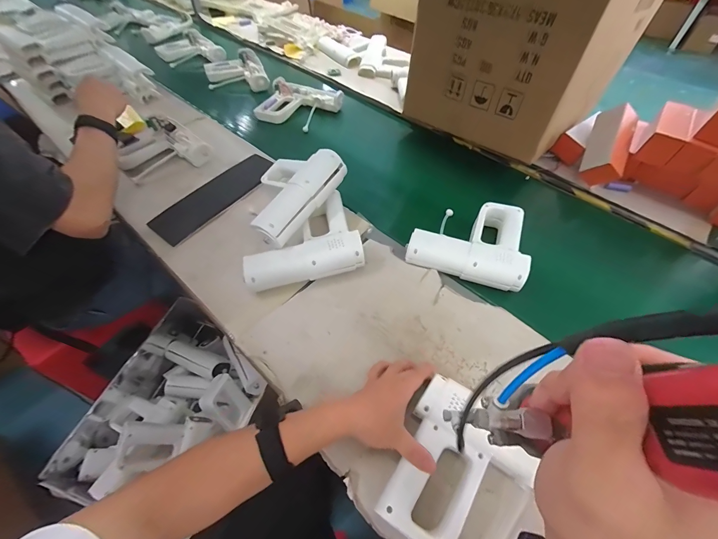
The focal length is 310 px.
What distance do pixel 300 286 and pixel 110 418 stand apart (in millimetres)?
666

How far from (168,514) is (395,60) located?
1306 mm

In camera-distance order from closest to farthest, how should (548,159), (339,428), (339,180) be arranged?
(339,428), (339,180), (548,159)

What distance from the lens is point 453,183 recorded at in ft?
2.844

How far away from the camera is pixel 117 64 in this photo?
2.960 feet

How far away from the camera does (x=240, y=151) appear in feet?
2.491

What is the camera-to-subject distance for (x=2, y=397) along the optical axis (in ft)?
3.585

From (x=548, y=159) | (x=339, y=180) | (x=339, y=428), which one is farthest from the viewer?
(x=548, y=159)

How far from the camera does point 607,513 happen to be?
0.116m

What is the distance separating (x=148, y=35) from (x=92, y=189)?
119.8 cm

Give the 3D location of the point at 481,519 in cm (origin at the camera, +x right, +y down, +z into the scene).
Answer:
(14.5, 29.7, 36.9)

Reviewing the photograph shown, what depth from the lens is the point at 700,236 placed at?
62.8 cm

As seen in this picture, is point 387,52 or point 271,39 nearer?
point 387,52

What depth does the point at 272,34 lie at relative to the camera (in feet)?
4.053

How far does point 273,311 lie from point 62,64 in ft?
3.351

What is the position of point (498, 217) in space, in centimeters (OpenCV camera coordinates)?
(28.5, -10.7, 63.5)

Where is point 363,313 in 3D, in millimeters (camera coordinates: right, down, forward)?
(8, 74, 525)

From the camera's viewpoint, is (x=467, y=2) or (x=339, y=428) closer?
(x=339, y=428)

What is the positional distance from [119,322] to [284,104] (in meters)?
0.789

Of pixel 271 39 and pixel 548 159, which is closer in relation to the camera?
pixel 548 159

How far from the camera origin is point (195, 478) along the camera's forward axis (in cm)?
31.4

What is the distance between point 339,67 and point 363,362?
101.6 centimetres

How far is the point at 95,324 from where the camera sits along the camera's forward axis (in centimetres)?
78.7
